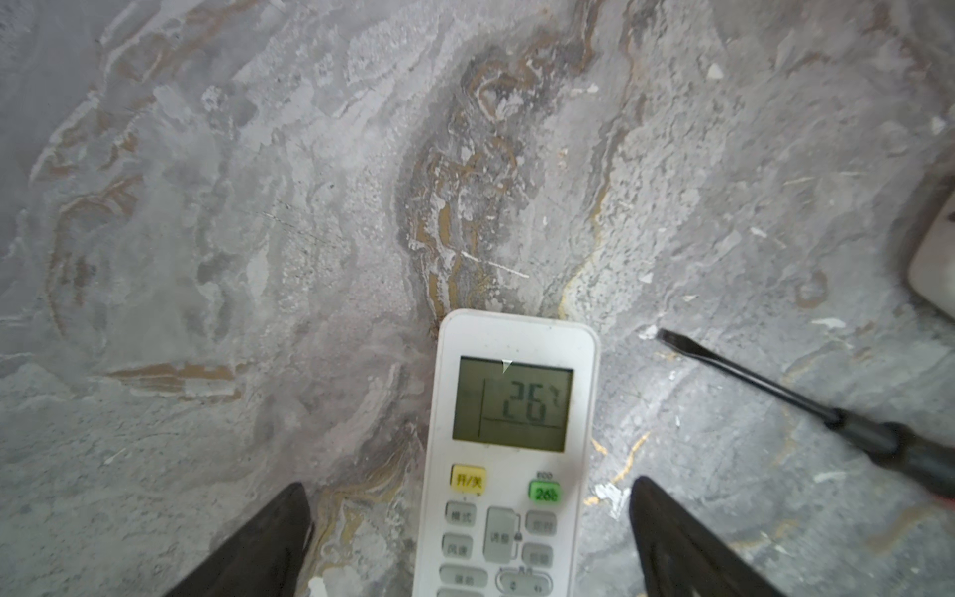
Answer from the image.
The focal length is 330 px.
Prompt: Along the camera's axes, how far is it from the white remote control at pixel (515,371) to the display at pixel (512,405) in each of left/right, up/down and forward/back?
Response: 0.1 cm left, 1.1 cm down, 0.1 cm forward

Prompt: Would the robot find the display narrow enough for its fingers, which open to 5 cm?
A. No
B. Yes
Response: B

